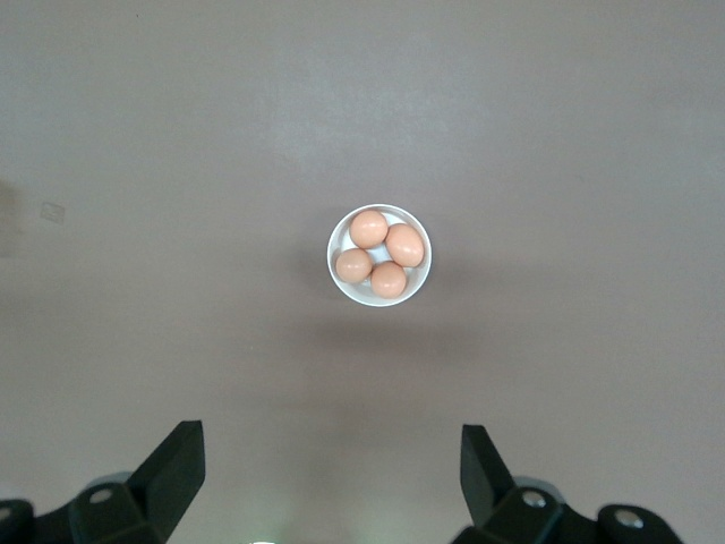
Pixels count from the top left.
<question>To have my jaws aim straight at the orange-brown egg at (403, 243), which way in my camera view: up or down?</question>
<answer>up</answer>
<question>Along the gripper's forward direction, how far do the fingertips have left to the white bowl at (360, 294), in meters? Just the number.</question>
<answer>0.360</answer>
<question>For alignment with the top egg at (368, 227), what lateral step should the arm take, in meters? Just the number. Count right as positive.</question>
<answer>0.018</answer>
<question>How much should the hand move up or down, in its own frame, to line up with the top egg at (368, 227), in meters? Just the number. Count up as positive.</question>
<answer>0.073</answer>
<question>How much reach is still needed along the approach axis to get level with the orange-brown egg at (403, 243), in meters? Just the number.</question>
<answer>0.347</answer>
